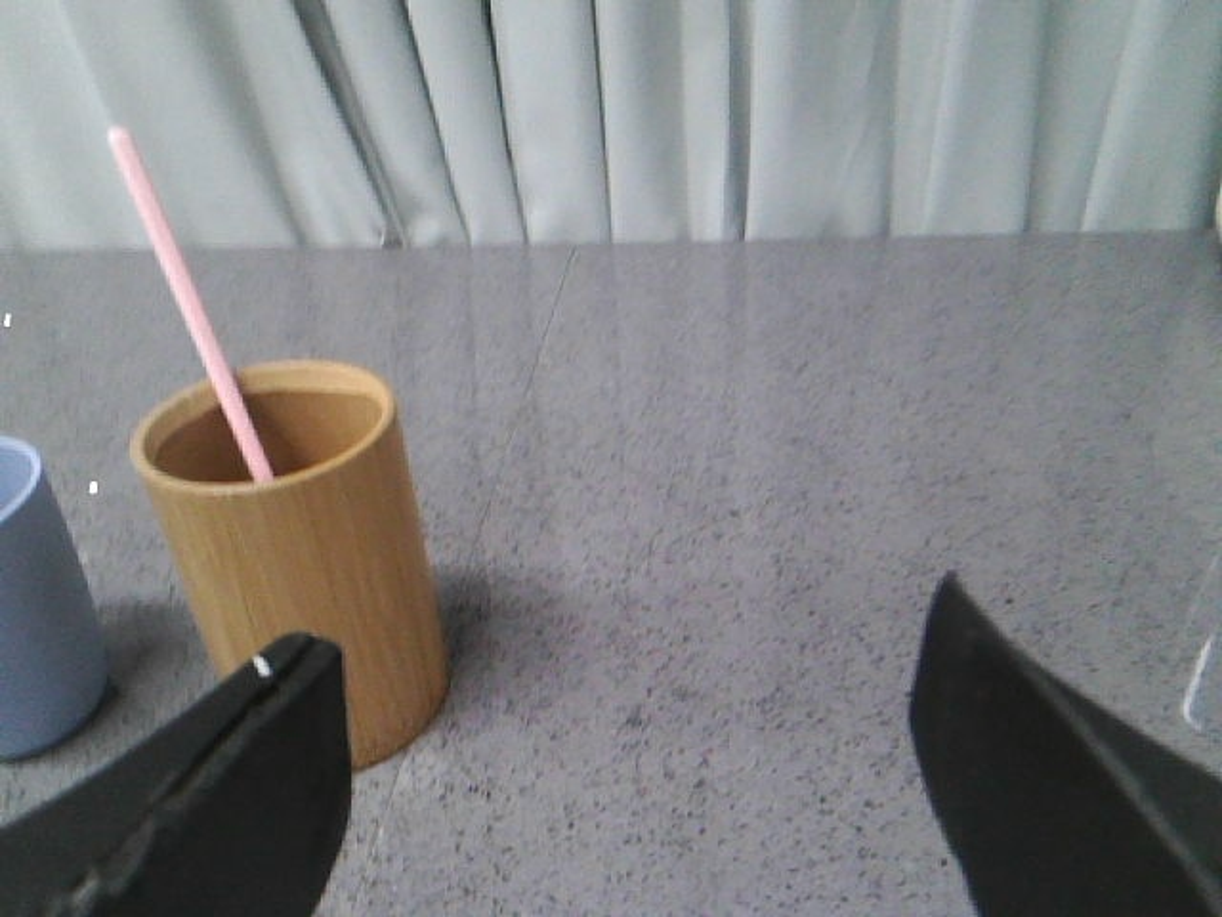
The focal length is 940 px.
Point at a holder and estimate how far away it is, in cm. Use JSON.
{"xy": [294, 549], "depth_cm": 28.7}
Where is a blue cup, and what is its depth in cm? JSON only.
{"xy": [37, 600], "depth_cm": 33.2}
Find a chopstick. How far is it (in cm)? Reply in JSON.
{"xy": [188, 298], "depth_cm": 32.7}
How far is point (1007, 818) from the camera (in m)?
0.091
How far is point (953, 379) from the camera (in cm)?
55.7
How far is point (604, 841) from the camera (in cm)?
31.6
